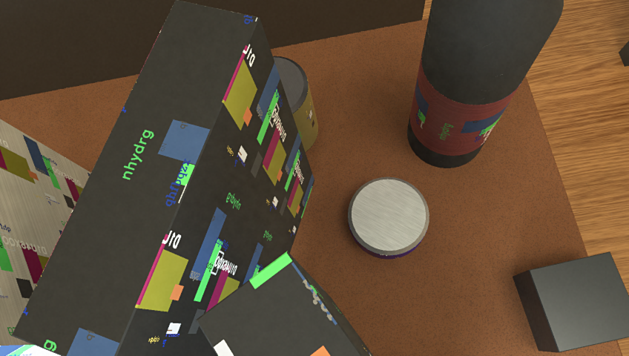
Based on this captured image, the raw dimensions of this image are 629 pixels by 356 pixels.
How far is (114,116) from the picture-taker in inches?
23.68

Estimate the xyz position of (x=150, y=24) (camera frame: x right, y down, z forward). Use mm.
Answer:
(-340, -318, 965)

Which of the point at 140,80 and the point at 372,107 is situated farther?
the point at 372,107

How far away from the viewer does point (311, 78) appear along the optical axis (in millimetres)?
588

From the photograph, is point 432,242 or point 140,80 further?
point 432,242

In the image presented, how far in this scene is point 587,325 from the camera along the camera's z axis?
0.415 meters

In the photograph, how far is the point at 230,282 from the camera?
0.344 meters

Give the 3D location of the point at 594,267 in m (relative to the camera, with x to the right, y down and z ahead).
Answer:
(0.260, 0.083, 0.431)

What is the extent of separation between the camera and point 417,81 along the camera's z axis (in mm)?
433

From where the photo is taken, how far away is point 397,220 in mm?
483

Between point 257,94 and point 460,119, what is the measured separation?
0.205m

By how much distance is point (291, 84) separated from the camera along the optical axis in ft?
1.517

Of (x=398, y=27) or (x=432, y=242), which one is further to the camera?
(x=398, y=27)

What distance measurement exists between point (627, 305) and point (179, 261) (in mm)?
397

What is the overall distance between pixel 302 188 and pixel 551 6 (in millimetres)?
280

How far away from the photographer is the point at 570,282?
429 millimetres

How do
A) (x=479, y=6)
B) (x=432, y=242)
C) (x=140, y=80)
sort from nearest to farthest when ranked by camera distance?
1. (x=140, y=80)
2. (x=479, y=6)
3. (x=432, y=242)

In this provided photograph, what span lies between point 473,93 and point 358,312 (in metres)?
0.256

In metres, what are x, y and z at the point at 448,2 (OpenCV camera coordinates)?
(0.091, -0.119, 0.316)

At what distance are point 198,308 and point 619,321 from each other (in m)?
0.368

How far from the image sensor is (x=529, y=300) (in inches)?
17.85

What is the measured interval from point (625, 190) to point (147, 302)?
1579 mm

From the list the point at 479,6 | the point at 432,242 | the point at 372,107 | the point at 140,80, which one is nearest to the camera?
the point at 140,80
